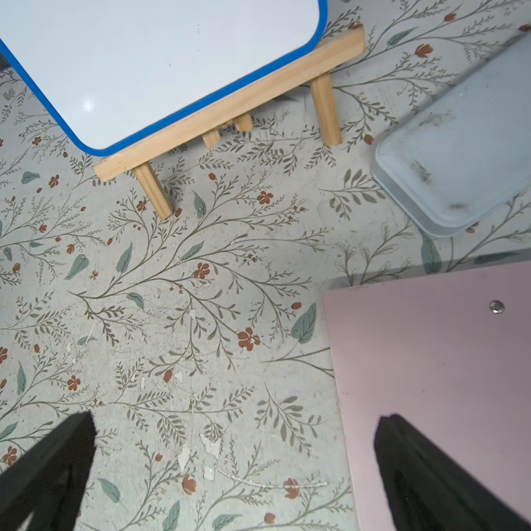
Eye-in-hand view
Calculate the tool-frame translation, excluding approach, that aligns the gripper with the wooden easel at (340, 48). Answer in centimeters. 7.0 right and 11.9 up
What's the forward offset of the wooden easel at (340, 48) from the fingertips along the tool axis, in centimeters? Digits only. 18.8
